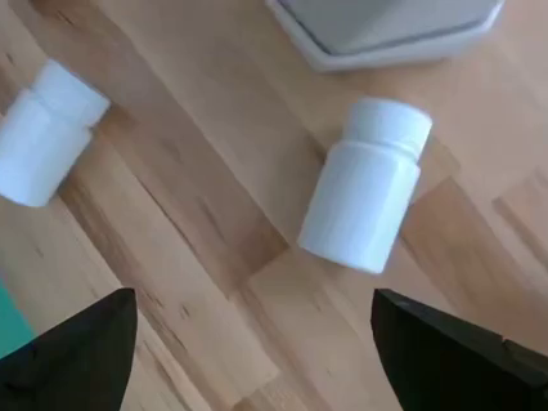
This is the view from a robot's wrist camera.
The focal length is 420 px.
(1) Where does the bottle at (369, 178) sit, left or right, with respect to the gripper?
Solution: right
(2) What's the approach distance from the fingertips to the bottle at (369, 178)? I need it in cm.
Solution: approx. 7.5 cm
